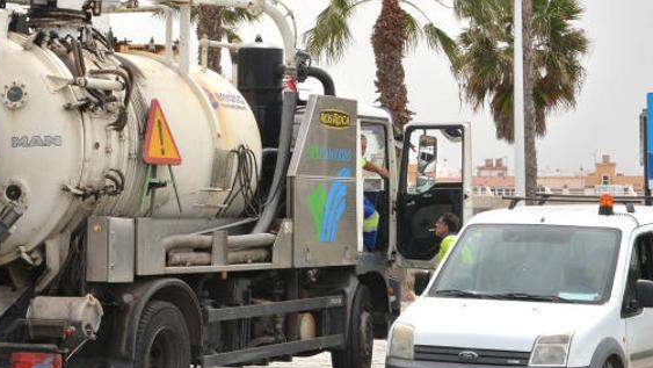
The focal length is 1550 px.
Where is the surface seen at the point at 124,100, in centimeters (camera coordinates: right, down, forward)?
(-159, -66, 1221)

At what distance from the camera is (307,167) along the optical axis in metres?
15.0

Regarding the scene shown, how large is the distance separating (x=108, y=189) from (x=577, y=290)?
145 inches

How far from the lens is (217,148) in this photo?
1386 cm

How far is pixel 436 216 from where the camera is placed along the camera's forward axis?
1706 centimetres

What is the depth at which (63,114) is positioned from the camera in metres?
11.8

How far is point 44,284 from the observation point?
11.9 m

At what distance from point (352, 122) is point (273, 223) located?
1.81m

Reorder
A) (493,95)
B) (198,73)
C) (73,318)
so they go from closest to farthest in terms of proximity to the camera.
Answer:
(73,318)
(198,73)
(493,95)

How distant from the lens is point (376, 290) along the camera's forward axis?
669 inches

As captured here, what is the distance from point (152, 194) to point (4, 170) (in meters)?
1.47

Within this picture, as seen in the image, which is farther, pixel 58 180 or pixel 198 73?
pixel 198 73

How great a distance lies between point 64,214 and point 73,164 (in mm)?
387

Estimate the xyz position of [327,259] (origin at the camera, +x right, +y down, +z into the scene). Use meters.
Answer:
(0.01, 0.75, 15.49)

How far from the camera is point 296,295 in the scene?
15.3 metres

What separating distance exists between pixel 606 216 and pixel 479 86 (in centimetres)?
2281

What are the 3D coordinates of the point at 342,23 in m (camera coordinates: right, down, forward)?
(0.33, -3.30, 32.05)

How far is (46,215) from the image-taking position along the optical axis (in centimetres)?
1172

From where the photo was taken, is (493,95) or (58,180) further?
(493,95)

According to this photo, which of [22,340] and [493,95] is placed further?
[493,95]

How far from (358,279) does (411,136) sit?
64.9 inches

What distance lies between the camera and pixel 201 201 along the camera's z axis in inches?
536

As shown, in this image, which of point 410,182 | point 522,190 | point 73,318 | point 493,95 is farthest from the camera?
point 493,95
